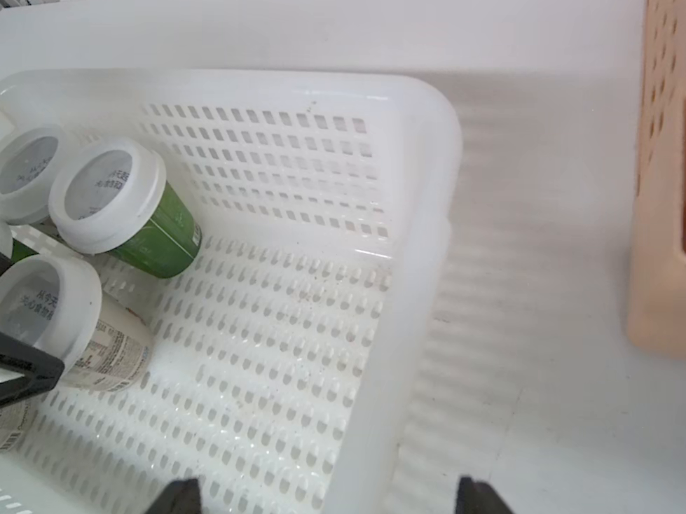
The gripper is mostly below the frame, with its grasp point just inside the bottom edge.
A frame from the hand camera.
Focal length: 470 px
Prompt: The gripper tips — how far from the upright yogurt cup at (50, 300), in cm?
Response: 22.1cm

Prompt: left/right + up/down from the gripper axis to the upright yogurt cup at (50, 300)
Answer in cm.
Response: left 14.9cm / down 5.6cm

